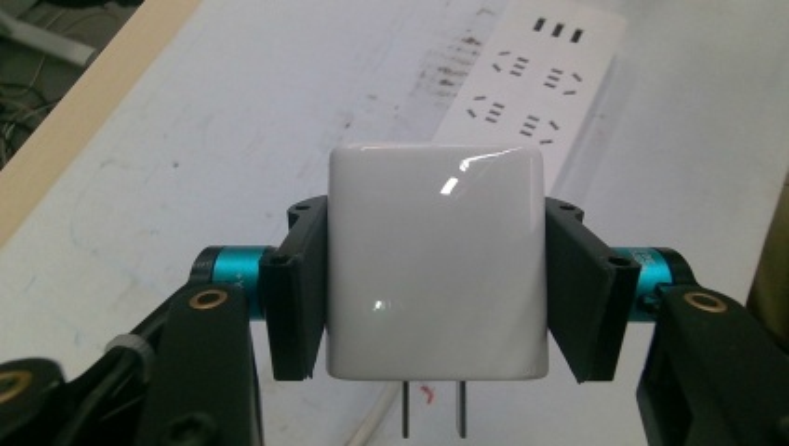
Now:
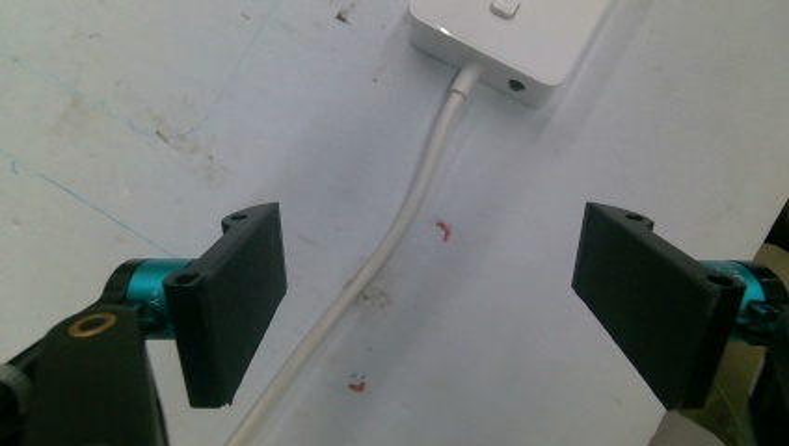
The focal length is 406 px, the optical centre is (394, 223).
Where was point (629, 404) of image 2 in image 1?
out of view
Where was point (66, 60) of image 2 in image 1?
[131, 251]
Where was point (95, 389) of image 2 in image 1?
on the gripper
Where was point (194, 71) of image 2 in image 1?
hidden
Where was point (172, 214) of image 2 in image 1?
hidden
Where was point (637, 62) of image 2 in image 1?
hidden
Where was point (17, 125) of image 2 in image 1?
[86, 303]
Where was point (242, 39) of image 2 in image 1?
[266, 233]
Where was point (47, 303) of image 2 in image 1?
out of view
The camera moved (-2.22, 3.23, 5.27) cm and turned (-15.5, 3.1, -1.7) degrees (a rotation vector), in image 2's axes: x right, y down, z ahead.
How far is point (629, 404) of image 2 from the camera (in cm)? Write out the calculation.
Same point in image 1: out of view, so can't triangulate
Depth ≈ 20.7 cm
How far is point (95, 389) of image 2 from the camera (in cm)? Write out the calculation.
Same point in image 1: it moves with the camera, so can't triangulate
Depth ≈ 5.2 cm
